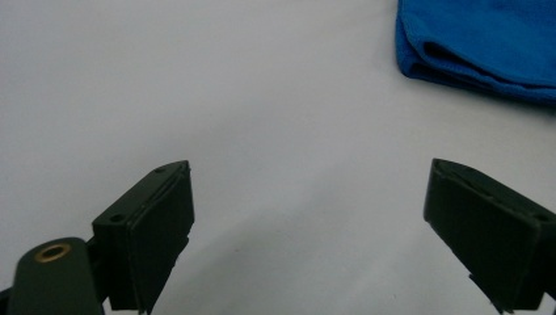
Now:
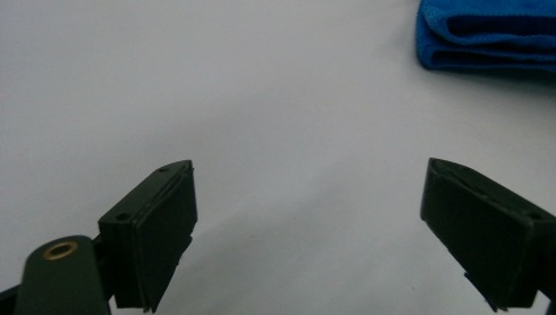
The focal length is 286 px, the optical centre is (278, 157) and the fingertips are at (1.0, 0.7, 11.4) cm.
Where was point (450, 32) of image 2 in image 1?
[425, 54]
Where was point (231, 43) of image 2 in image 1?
[221, 55]
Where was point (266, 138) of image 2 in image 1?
[259, 146]
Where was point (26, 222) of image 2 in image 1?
[22, 229]
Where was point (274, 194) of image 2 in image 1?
[269, 201]
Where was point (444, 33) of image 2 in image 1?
[421, 53]
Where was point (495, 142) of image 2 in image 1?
[476, 146]
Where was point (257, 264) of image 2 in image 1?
[255, 269]
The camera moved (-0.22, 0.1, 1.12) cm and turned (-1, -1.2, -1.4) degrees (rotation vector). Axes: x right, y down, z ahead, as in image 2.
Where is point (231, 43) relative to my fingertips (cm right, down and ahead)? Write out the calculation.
Same point in image 1: (221, 55)
Lens distortion: small
Corrected for the turn = (221, 55) rotated by (1, 1.2, 1.4) degrees = (229, 48)
Shift in y = 48 − 43 = 5 px, too small to triangulate
Depth ≈ 20.9 cm
Right of the camera = (x − centre x) × depth / focal length = (231 − 278) × 20.9 / 286 = -3.4 cm
Down from the camera = (y − centre y) × depth / focal length = (43 − 157) × 20.9 / 286 = -8.3 cm
Offset = (right, down, depth) − fingertips = (-3.4, -8.3, 20.9) − (1.0, 0.7, 11.4) = (-4.4, -9.0, 9.5) cm
Between the fingers? no
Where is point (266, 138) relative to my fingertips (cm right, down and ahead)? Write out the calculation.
Same point in image 1: (259, 146)
Lens distortion: small
Corrected for the turn = (259, 146) rotated by (1, 1.2, 1.4) degrees = (265, 141)
Shift in y = 141 − 138 = 3 px, too small to triangulate
Depth ≈ 16.2 cm
Right of the camera = (x − centre x) × depth / focal length = (266 − 278) × 16.2 / 286 = -0.7 cm
Down from the camera = (y − centre y) × depth / focal length = (138 − 157) × 16.2 / 286 = -1.1 cm
Offset = (right, down, depth) − fingertips = (-0.7, -1.1, 16.2) − (1.0, 0.7, 11.4) = (-1.7, -1.8, 4.8) cm
Between the fingers? no
